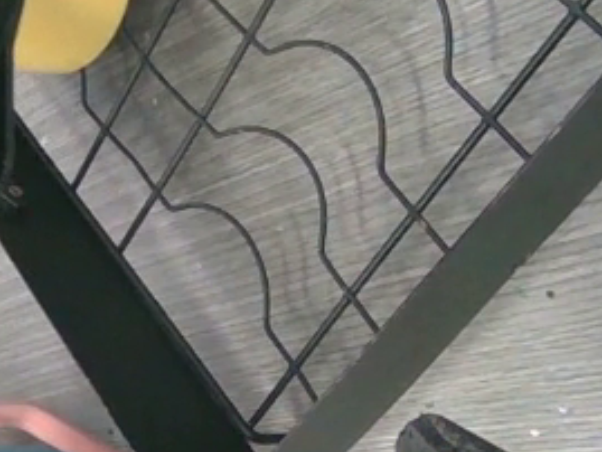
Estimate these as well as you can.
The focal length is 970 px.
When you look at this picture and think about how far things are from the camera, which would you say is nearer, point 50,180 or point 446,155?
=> point 446,155
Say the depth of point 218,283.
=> roughly 373 mm
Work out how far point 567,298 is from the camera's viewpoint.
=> roughly 302 mm
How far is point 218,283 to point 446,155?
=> roughly 103 mm
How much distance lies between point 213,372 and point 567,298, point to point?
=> roughly 132 mm
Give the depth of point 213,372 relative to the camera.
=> roughly 366 mm
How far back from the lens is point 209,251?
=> roughly 378 mm
